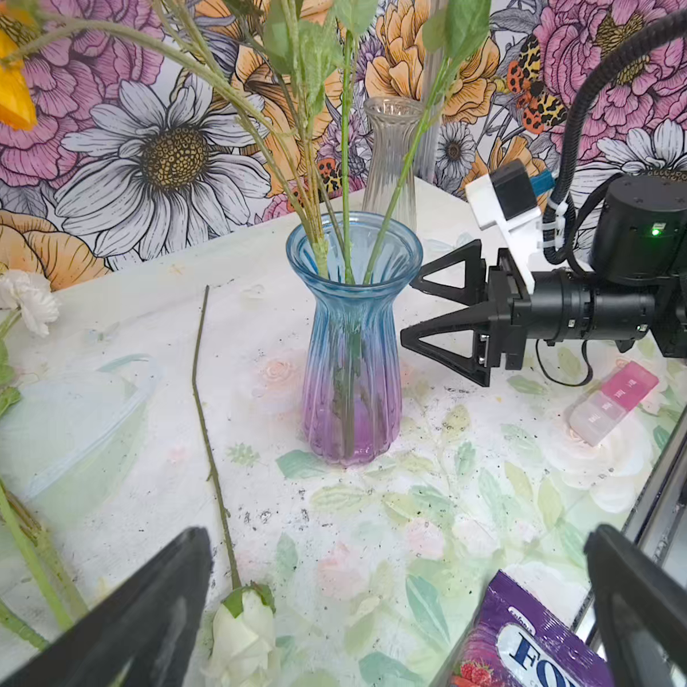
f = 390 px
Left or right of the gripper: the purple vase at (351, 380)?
Left.
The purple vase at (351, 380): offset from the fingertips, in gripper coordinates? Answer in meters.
Left: 0.038 m, down: 0.095 m and forward: 0.215 m.
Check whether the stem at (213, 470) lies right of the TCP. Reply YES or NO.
NO.
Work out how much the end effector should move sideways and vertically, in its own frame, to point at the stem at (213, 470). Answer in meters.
Left: 0.182 m and down: 0.202 m.
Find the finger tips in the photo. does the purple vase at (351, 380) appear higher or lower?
Higher.
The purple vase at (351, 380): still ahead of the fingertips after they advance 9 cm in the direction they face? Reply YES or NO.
YES.
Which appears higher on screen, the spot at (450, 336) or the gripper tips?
The spot at (450, 336).
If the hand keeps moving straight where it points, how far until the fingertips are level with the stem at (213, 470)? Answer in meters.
0.227 m.
